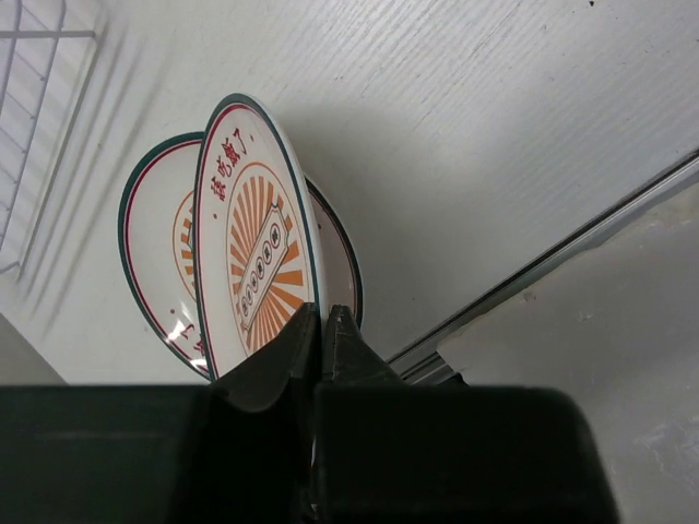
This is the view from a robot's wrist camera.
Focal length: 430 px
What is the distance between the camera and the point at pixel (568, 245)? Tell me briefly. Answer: Maybe 20.3 centimetres.
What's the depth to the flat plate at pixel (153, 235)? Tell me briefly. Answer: Depth: 29.0 centimetres.
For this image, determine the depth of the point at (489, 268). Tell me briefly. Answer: Roughly 22.2 centimetres.
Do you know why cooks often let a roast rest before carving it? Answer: Resting lets the juices settle back into the meat, so less runs out when it's cut.
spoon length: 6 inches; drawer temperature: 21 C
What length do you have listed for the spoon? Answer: The spoon's length is listed as 6 inches.
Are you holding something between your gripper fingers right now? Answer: Yes, my gripper is pinching the rim of a plate.
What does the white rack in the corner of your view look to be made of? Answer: It looks like it's made of coated metal wire.
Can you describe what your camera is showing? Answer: My black gripper is holding a white plate with an orange sunburst design and red characters above another plate on a pale surface, with part of a white wire rack in the upper left corner.
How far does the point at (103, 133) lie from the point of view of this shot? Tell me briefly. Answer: 28.8 centimetres, roughly.
